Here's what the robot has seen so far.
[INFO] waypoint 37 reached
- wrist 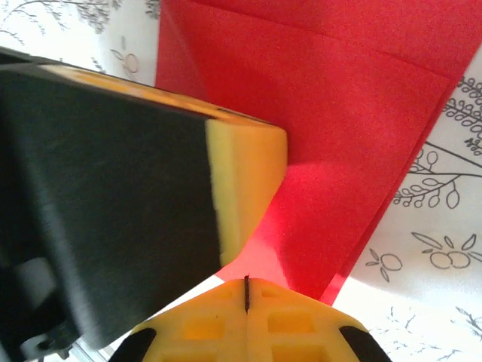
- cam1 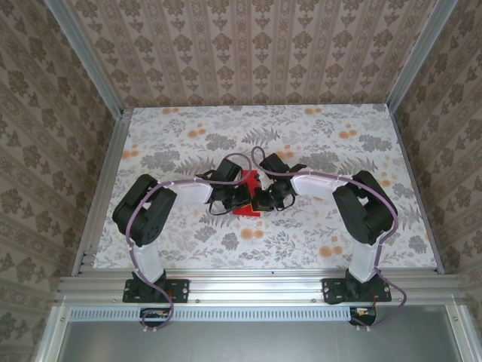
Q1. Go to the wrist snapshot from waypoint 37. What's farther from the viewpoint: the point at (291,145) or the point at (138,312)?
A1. the point at (291,145)

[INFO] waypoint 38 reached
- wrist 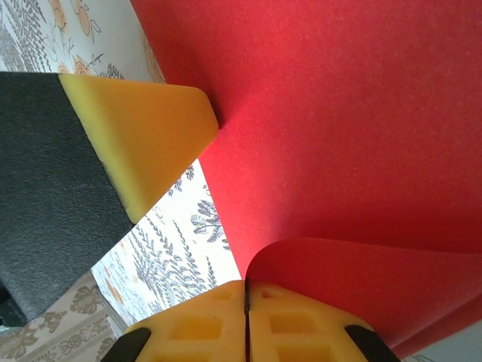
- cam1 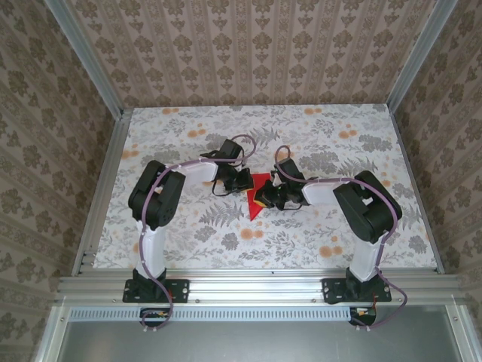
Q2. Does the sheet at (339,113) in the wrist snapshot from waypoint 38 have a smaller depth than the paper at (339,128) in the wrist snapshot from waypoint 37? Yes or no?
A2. yes

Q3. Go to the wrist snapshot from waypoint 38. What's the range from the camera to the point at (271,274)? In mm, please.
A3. about 85 millimeters

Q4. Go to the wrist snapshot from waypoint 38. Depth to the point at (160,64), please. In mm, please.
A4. about 106 millimeters

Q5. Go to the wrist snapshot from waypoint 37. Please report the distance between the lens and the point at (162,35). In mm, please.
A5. about 107 millimeters

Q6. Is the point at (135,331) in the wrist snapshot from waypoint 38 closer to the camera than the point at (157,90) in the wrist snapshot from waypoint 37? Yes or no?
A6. yes

